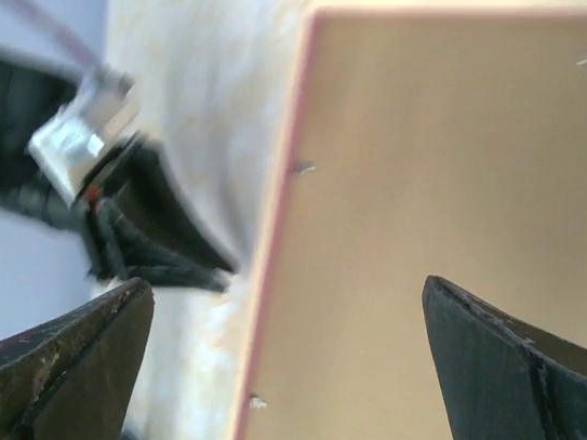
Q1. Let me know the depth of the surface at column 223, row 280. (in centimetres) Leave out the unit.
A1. 36.7

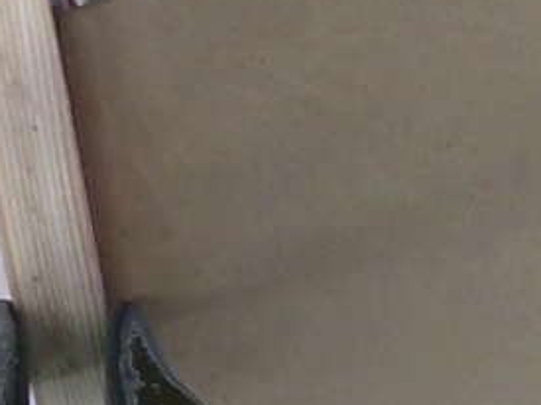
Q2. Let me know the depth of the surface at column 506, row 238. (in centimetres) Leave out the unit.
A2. 17.7

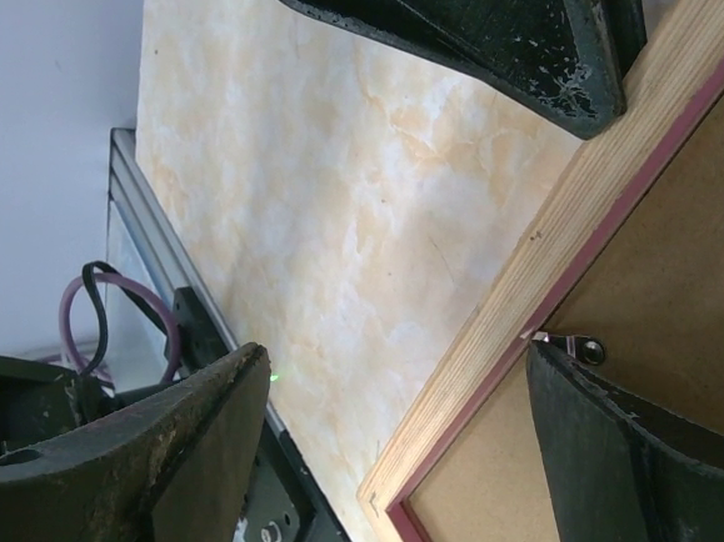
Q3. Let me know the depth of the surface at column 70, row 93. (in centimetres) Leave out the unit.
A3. 49.1

